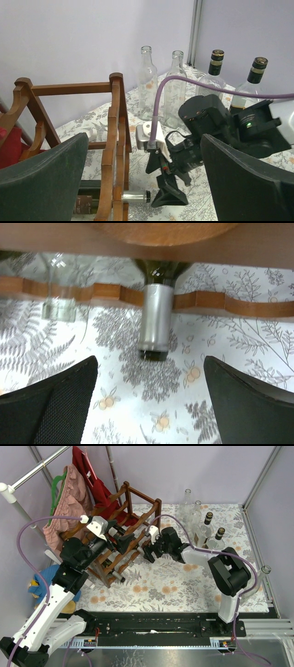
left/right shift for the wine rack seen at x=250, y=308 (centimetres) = 9.8 right
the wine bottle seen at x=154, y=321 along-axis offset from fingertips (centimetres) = 4.2
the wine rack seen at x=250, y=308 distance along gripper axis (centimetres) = 6.5
